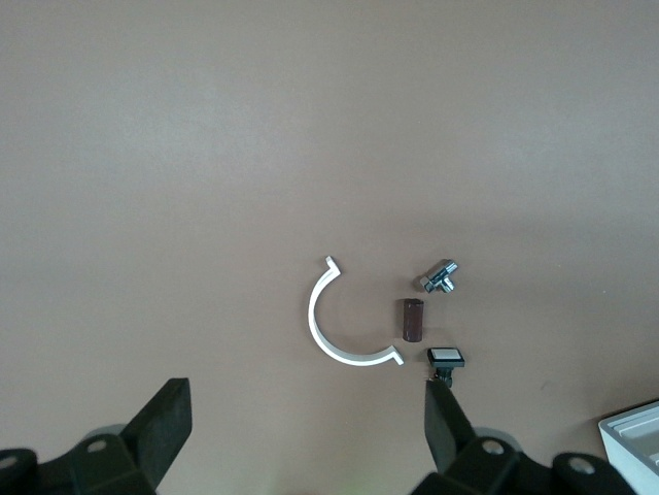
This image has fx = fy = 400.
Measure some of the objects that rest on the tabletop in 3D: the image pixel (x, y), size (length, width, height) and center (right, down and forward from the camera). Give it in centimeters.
shiny metal pipe fitting: [440, 278]; [5.8, 4.1, 1.7]; [16.9, 4.7, 59.8] cm
dark brown cylinder: [413, 308]; [6.3, 2.8, 2.0]; [12.6, 11.0, 60.7] cm
white curved plastic part: [390, 352]; [20.0, 9.2, 2.1]; [2.1, 11.9, 60.8] cm

